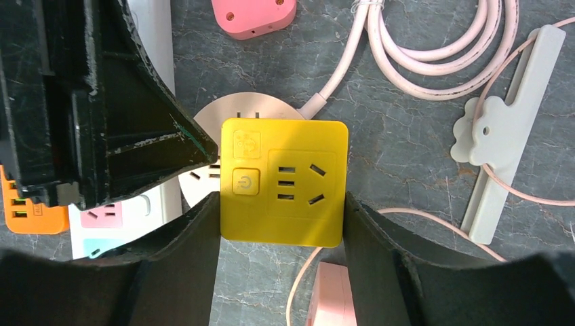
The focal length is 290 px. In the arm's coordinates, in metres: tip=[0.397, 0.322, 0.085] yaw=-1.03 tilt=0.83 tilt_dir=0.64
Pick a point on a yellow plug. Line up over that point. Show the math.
Yellow plug: pixel (284, 155)
Going straight down, the gripper lands at: (282, 196)
Offset right in the picture ≈ 0.002 m
Offset up in the picture ≈ 0.021 m
Picture right, in the arm's axes = (cos(yaw), sin(yaw)) = (cos(-1.03), sin(-1.03)) = (0.515, -0.857)
Picture up, in the arm's axes = (-sin(yaw), cos(yaw)) = (0.857, 0.515)
Move = offset right * picture right + offset up * picture up = 0.002 * (0.515, -0.857) + 0.021 * (0.857, 0.515) = (0.019, 0.009) m
New position = tip + move = (0.397, 0.322) + (0.019, 0.009) = (0.416, 0.331) m
Length of the move = sqrt(0.019^2 + 0.009^2) = 0.021 m
Lined up to begin with (within 0.02 m)? 0.021 >= 0.02, so no
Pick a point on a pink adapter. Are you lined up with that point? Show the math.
Pink adapter: pixel (248, 18)
Going straight down, the gripper lands at: (282, 196)
Offset right in the picture ≈ -0.030 m
Offset up in the picture ≈ 0.113 m
Picture right, in the arm's axes = (cos(yaw), sin(yaw)) = (cos(-1.03), sin(-1.03)) = (0.515, -0.857)
Picture up, in the arm's axes = (-sin(yaw), cos(yaw)) = (0.857, 0.515)
Move = offset right * picture right + offset up * picture up = -0.030 * (0.515, -0.857) + 0.113 * (0.857, 0.515) = (0.081, 0.084) m
New position = tip + move = (0.397, 0.322) + (0.081, 0.084) = (0.478, 0.406) m
Length of the move = sqrt(0.081^2 + 0.084^2) = 0.117 m
Lined up (within 0.02 m)? 0.117 >= 0.02, so no
